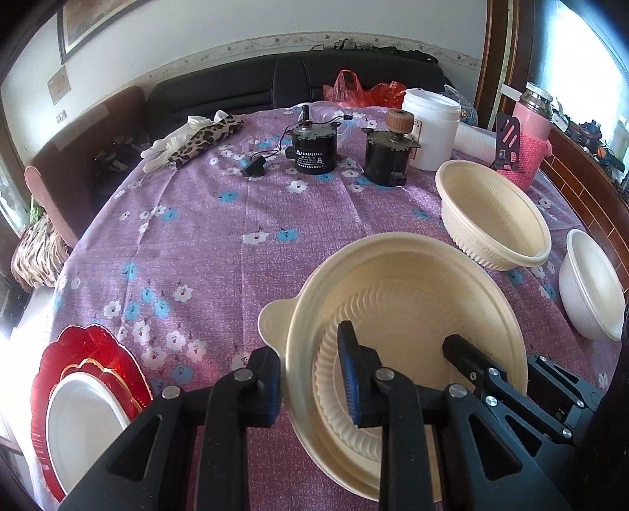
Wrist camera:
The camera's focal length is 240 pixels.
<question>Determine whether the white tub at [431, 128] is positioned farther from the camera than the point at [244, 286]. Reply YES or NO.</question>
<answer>YES</answer>
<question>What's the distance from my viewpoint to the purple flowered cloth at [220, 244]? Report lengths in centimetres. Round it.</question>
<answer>Looks like 23 centimetres.</answer>
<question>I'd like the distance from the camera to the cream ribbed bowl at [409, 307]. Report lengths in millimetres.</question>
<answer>It's about 150 millimetres away.</answer>
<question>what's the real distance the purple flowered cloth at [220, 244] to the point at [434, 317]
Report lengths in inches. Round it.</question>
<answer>~8 inches</answer>
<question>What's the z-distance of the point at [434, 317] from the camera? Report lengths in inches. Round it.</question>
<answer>The depth is 6 inches.</answer>
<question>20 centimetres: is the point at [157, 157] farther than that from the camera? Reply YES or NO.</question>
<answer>YES</answer>
